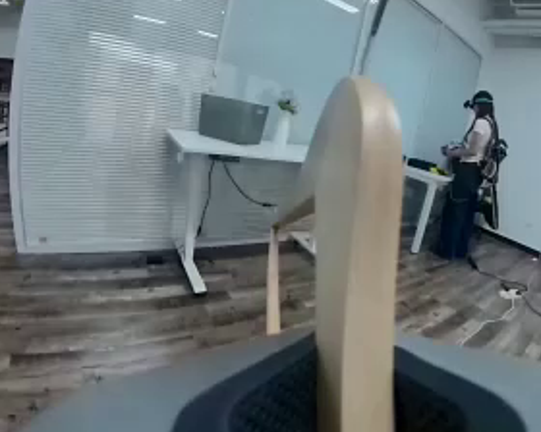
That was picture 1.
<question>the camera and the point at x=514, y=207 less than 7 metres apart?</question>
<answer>Yep.</answer>
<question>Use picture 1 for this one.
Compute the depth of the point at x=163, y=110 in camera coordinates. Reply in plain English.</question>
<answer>It's roughly 1.67 metres from the lens.</answer>
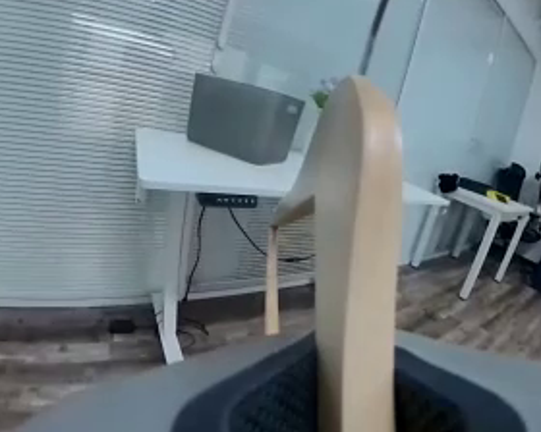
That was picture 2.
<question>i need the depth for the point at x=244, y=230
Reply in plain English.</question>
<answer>1.47 metres or so.</answer>
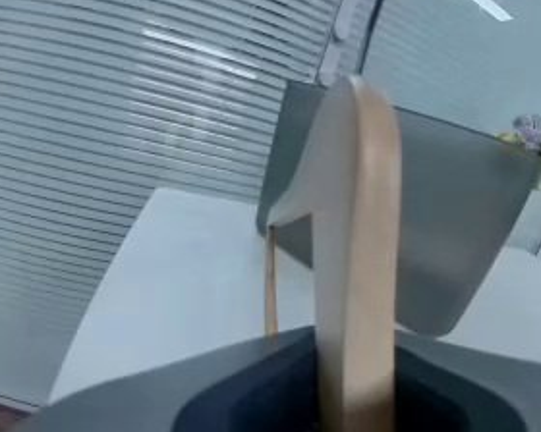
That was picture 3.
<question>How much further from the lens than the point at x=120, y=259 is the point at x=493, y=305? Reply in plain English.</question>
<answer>Roughly 0.07 metres farther from the camera.</answer>
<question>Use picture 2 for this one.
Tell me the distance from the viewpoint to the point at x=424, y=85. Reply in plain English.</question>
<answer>Around 1.59 metres.</answer>
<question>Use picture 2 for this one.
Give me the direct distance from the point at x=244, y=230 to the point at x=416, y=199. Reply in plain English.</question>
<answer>Around 0.83 metres, point to point.</answer>
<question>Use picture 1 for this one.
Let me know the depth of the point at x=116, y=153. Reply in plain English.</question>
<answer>About 1.64 metres.</answer>
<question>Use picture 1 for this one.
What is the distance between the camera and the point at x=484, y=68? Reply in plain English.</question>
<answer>Looks like 3.01 metres.</answer>
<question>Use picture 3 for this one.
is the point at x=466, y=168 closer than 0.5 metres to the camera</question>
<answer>Yep.</answer>
